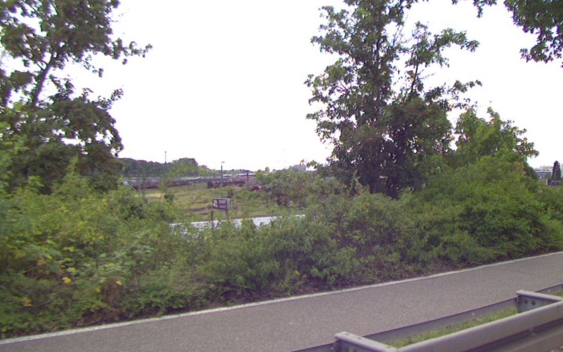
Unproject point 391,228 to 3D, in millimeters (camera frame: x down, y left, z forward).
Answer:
(845, -1835, 9099)

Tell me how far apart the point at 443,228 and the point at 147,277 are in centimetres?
688

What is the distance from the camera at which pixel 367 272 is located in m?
8.34

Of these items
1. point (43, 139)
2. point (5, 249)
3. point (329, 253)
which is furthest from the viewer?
point (43, 139)

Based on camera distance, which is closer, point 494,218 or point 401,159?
point 494,218

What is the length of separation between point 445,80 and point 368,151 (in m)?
2.76

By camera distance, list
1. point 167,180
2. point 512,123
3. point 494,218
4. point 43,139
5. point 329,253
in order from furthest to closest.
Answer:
point 512,123 → point 494,218 → point 43,139 → point 167,180 → point 329,253

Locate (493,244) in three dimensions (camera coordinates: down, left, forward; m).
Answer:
(1.36, -4.38, 11.19)

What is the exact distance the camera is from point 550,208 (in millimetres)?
15944

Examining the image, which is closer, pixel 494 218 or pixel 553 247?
pixel 494 218

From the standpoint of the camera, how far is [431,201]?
11.7 m

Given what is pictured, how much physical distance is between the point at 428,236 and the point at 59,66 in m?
8.31

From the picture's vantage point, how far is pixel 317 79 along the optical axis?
13.8 m

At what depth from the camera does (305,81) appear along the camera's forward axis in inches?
538

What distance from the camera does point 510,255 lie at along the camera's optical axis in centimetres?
1148

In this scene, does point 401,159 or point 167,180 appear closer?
point 167,180

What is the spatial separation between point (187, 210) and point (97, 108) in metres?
4.96

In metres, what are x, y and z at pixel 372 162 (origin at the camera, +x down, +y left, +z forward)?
(-0.32, -2.20, 13.19)

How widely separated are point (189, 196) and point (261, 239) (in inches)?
62.3

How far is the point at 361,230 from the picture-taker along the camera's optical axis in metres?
8.85

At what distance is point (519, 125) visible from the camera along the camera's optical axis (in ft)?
56.3

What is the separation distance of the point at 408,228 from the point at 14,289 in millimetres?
6757

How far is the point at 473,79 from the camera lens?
42.9 ft
